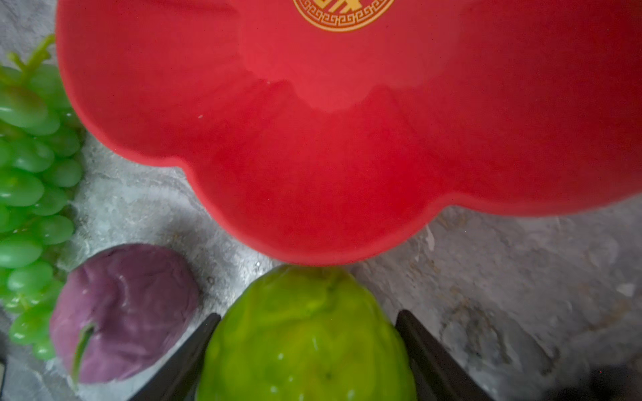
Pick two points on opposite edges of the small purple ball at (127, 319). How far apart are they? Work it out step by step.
Physical span ≈ 5.5 cm
Opposite edges: (92, 256), (152, 364)
Apparent span = √((152 - 92)² + (364 - 256)²) = 124 px
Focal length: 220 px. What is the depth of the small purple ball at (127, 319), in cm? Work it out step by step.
Distance = focal length × physical span / apparent span = 220 × 5.5 / 124 = 9.8 cm
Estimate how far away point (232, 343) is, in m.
0.067
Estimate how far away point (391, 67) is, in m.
0.111
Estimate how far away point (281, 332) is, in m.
0.064
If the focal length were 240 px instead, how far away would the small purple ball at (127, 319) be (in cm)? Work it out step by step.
Distance = focal length × physical span / apparent span = 240 × 5.5 / 124 = 10.6 cm
